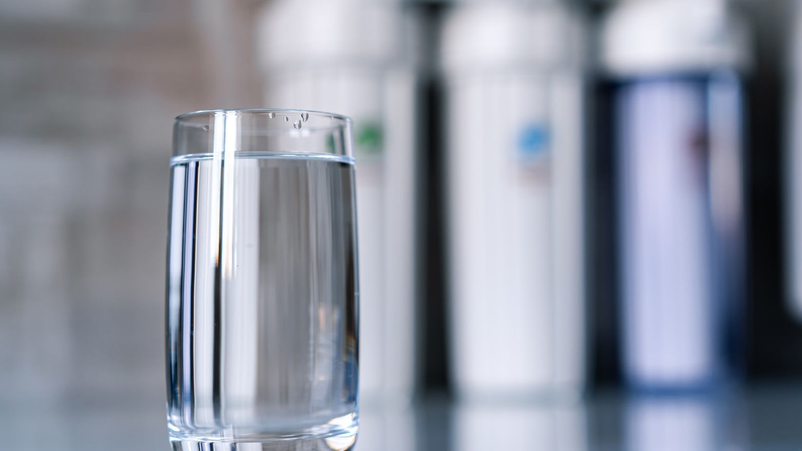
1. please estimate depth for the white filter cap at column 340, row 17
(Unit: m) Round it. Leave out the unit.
0.90
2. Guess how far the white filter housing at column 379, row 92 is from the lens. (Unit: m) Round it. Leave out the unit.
0.92
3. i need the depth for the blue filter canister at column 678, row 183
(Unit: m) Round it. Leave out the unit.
0.95
